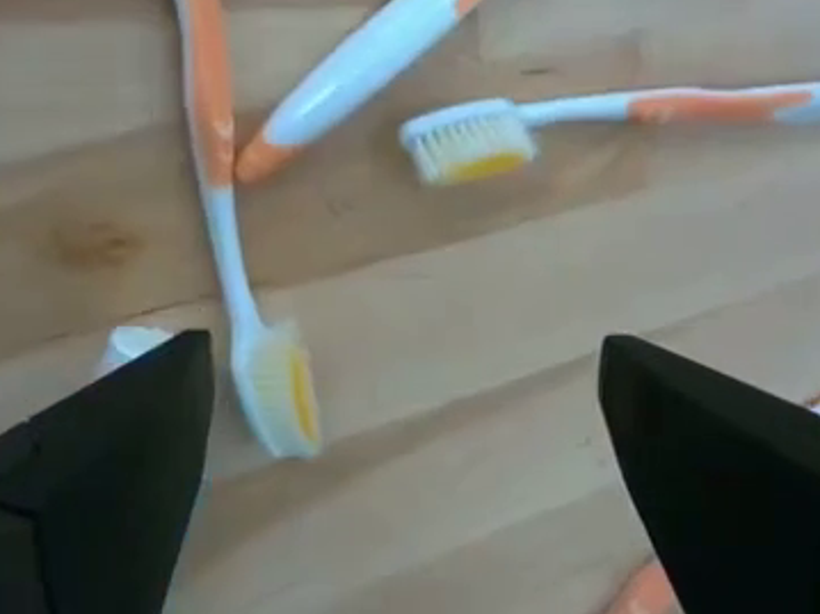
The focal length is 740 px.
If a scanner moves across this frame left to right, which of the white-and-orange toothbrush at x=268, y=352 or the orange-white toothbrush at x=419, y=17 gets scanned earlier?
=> The white-and-orange toothbrush
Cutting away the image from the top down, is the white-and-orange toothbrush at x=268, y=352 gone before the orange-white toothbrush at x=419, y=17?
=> No
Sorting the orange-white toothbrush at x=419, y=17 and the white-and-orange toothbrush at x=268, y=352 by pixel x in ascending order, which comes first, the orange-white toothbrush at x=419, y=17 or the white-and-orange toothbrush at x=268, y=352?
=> The white-and-orange toothbrush
